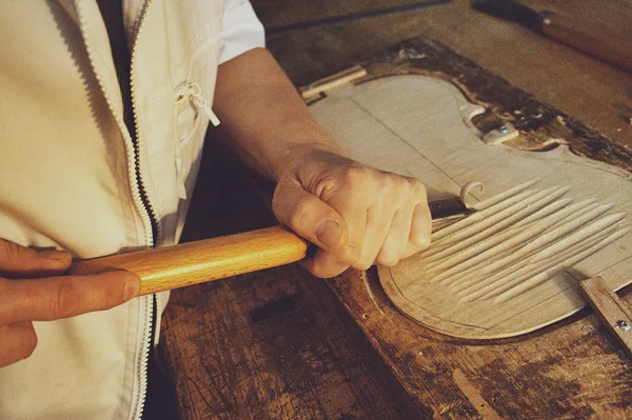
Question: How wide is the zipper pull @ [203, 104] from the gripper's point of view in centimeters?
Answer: 0.8 centimeters

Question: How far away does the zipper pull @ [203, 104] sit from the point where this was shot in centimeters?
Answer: 65.1 centimeters

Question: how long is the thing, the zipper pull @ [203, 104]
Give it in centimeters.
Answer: 4.2 centimeters

